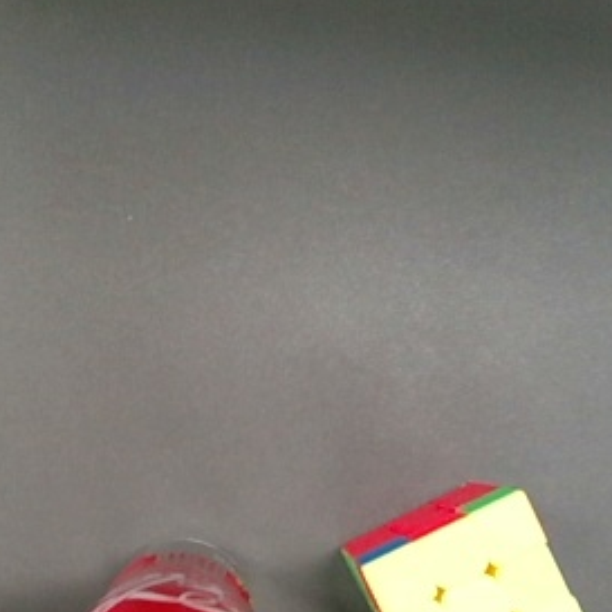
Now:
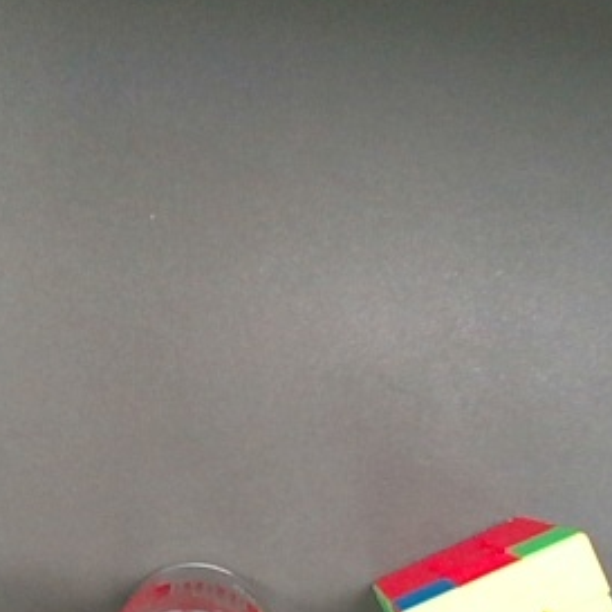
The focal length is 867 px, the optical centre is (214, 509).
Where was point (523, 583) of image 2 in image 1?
[469, 537]
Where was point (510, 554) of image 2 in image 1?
[458, 512]
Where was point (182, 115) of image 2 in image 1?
[154, 125]
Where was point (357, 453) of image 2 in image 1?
[323, 429]
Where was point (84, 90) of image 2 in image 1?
[64, 104]
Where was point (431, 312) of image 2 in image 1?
[386, 299]
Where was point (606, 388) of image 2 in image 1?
[546, 364]
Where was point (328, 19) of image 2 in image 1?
[284, 34]
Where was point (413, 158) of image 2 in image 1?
[365, 159]
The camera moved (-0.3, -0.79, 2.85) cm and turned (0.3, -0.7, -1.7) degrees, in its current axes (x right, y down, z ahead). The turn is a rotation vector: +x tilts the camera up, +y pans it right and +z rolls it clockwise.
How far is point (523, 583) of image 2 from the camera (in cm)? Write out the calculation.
Match in image 1: (469, 537)
Lens distortion: small
Corrected for the turn = (469, 537) rotated by (-0.3, 0.7, 1.7) degrees = (480, 549)
Shift in x = 480 - 523 = -43 px
Pixels from centre = 480 - 214 = 266 px
Depth = (focal length * move right - pixels from centre * move ahead) / shift = (867 * (-0.3) - 266 * 2.85) / (-43) = (-260.1 - 758.1) / (-43) = -1018.2 / (-43) = 23.7 cm
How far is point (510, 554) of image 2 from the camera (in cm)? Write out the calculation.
Match in image 1: (458, 512)
Lens distortion: small
Corrected for the turn = (458, 512) rotated by (-0.3, 0.7, 1.7) degrees = (469, 524)
Shift in x = 469 - 510 = -41 px
Pixels from centre = 469 - 214 = 255 px
Depth = (focal length * move right - pixels from centre * move ahead) / shift = (867 * (-0.3) - 255 * 2.85) / (-41) = (-260.1 - 726.75) / (-41) = -986.85 / (-41) = 24.1 cm
